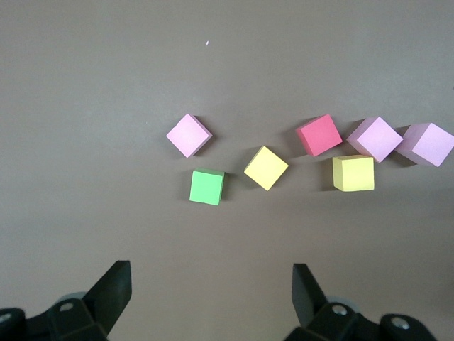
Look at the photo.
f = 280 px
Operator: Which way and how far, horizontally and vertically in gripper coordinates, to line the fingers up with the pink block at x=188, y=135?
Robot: left 2.7 in and up 4.1 in
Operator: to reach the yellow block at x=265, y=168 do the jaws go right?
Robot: yes
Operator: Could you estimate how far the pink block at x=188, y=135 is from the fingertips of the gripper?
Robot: 15.6 in
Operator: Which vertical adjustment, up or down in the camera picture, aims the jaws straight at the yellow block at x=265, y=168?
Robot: up
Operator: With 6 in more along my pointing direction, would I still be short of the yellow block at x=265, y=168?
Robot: yes
